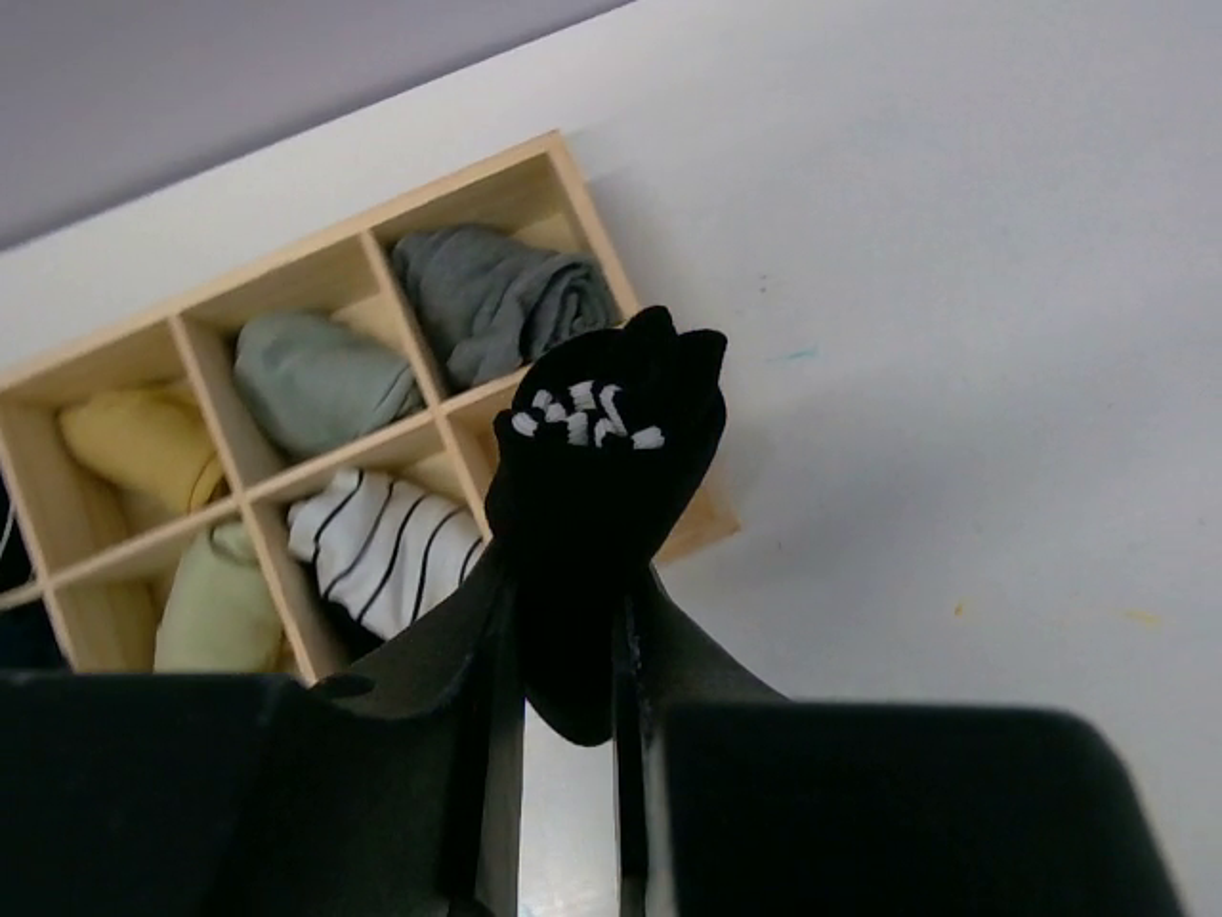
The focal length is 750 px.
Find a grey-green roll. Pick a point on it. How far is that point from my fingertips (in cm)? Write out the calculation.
Where the fingertips would meet: at (578, 552), depth ≈ 14.9 cm
Grey-green roll: at (316, 379), depth ≈ 28.3 cm
Forward = object depth − fingertip depth = 28.3 − 14.9 = 13.4 cm
Right of the fingertips ≈ -10.5 cm
Down from the fingertips ≈ -5.0 cm
Total distance = √(forward² + right² + down²) = √(13.4² + (-10.5)² + (-5.0)²) = 17.7 cm
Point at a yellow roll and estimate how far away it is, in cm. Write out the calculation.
Pixel: (144, 440)
Opposite edges: (117, 483), (177, 397)
Span in the image = √((177 − 117)² + (483 − 397)²) = 105 px
Real span ≈ 3.9 cm
Depth = focal length × real span ÷ span in the image = 750 × 3.9 ÷ 105 = 27.9 cm
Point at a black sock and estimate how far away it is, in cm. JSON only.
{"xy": [602, 497], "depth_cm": 10.2}
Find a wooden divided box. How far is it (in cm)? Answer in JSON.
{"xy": [487, 191], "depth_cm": 27.6}
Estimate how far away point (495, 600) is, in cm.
10.5
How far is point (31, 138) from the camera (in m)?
0.284
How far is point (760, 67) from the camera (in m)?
0.328
